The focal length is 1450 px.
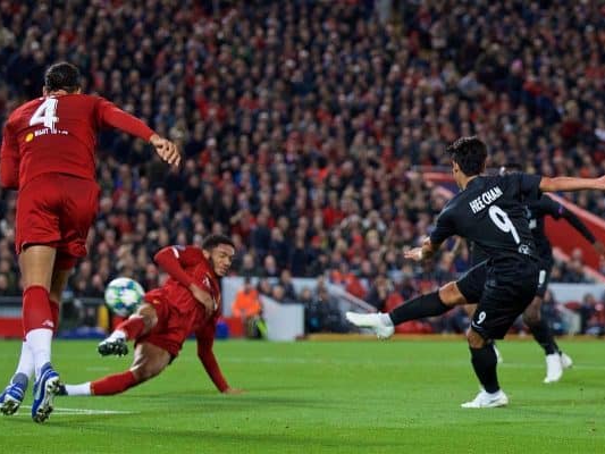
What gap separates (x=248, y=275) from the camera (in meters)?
31.4

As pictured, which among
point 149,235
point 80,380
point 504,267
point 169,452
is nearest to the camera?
point 169,452

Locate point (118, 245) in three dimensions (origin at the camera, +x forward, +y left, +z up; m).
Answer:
(30.43, 3.85, -0.39)

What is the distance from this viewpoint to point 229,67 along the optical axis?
36.1m

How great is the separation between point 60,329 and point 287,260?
5.66 meters

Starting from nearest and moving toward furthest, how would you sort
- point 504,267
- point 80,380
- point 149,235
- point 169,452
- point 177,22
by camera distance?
point 169,452, point 504,267, point 80,380, point 149,235, point 177,22

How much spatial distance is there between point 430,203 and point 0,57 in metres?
10.7

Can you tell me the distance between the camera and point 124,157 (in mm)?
32898

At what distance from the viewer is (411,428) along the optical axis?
400 inches

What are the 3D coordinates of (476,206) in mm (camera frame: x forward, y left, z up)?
(12026, -1437, 174)

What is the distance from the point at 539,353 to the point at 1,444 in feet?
51.7

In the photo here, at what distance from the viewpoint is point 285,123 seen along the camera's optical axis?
3572 cm

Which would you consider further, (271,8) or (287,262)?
(271,8)

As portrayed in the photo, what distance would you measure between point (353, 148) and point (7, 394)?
26233 millimetres

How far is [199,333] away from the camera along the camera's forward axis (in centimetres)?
1375

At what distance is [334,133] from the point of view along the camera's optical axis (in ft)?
118

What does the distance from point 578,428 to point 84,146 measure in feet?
13.4

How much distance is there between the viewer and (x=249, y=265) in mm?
31513

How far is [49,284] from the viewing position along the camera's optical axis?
33.8 feet

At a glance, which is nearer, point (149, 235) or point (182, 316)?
point (182, 316)

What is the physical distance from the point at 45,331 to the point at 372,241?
76.1 feet

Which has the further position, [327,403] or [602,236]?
[602,236]

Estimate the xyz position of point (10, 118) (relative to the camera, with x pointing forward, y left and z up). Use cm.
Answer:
(1064, 214, 79)
